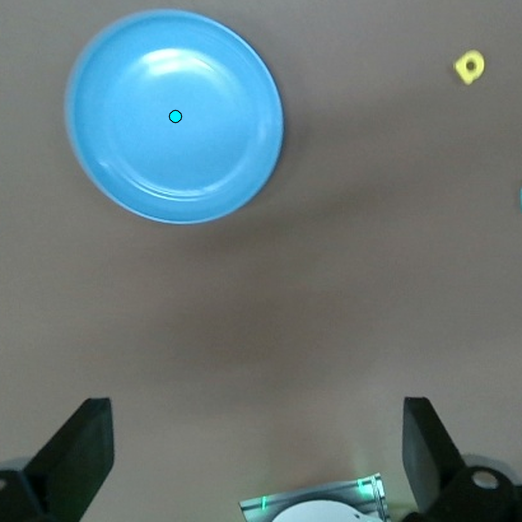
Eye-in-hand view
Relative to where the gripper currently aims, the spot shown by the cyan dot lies 101 mm left and 136 mm up.
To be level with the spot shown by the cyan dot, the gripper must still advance 323 mm.
